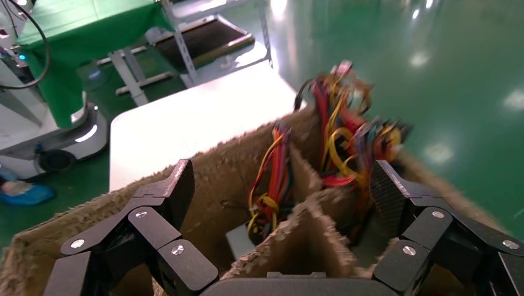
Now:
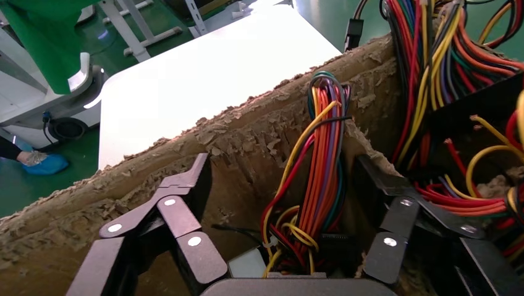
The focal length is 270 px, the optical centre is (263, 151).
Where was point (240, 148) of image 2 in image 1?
[236, 162]
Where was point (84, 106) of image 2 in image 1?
[76, 139]
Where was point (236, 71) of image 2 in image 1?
[225, 116]
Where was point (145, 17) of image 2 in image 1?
[139, 61]
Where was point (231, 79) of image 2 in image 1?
[221, 122]
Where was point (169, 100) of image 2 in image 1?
[169, 137]
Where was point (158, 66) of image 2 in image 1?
[159, 109]
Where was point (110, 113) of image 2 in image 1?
[118, 146]
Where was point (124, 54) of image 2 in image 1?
[116, 94]
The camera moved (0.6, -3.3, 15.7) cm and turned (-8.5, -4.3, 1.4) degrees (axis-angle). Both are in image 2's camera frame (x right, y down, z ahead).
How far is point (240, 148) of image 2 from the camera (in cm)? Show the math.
Match in image 1: (236, 162)
Lens distortion: small
Corrected for the turn = (236, 162) rotated by (8.5, 4.3, -1.4) degrees = (256, 122)
Parallax in y = 122 - 148 = -26 px
Pixels from centre = 122 - 151 = -29 px
Depth = (focal length × move down - pixels from centre × move ahead) / parallax = (270 × (-3.3) - (-29) × 15.7) / (-26) = (-891 - (-455.3)) / (-26) = -435.7 / (-26) = 16.8 cm
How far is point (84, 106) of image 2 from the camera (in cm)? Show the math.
Match in image 1: (76, 139)
Lens distortion: small
Corrected for the turn = (76, 139) rotated by (8.5, 4.3, -1.4) degrees = (101, 104)
Parallax in x = 101 - 84 = 17 px
Pixels from centre = 101 - 263 = -162 px
Depth = (focal length × move right - pixels from centre × move ahead) / parallax = (270 × 0.6 - (-162) × 15.7) / 17 = (162 - (-2543.4)) / 17 = 2705.4 / 17 = 159.1 cm
